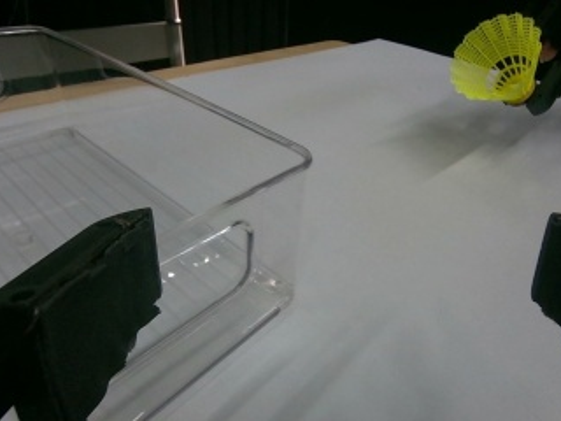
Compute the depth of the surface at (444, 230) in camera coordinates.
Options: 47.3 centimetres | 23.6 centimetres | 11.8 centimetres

23.6 centimetres

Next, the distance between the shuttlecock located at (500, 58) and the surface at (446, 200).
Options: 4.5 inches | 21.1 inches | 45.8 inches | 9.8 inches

4.5 inches

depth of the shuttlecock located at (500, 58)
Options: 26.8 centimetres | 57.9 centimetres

26.8 centimetres

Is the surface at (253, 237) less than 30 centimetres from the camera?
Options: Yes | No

Yes

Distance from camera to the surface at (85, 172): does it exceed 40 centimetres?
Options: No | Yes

No

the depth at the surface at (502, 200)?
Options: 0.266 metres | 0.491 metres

0.266 metres

